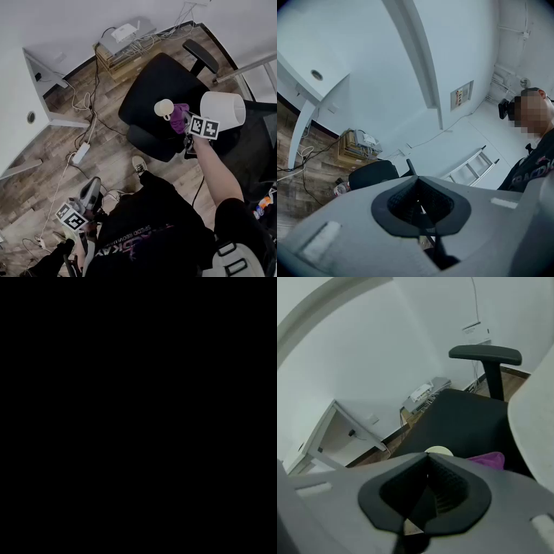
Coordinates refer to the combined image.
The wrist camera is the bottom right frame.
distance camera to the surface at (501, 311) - 18.3 in.
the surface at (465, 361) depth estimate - 35.8 in.
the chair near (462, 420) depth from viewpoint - 14.3 in.
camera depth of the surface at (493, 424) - 11.6 in.
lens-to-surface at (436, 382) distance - 34.6 in.
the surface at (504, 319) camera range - 19.8 in.
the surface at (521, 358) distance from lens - 7.6 in.
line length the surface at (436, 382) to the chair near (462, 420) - 23.6 in.
